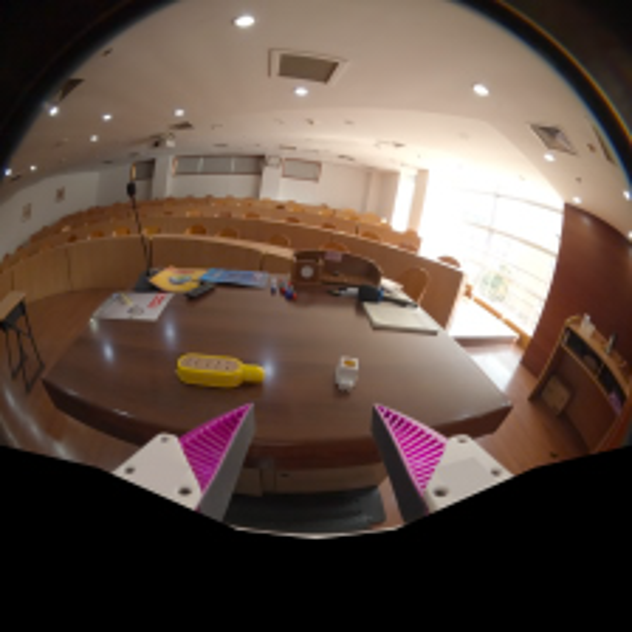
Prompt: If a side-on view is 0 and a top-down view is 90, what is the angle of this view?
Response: 26°

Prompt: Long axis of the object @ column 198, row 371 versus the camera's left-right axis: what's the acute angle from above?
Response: 11°

